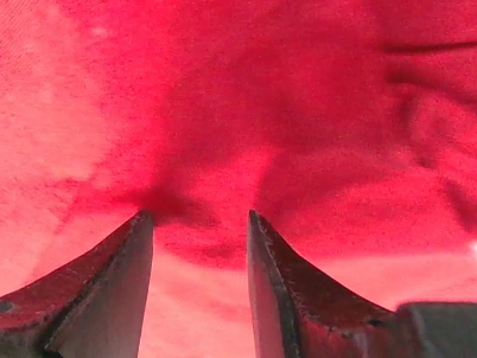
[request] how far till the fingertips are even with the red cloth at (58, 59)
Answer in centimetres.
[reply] 1.6 cm.
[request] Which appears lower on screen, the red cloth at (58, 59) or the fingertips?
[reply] The fingertips.
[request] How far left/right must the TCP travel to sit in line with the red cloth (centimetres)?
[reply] 3.5 cm left.
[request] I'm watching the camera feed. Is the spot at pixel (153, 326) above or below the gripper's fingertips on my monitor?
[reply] Below.
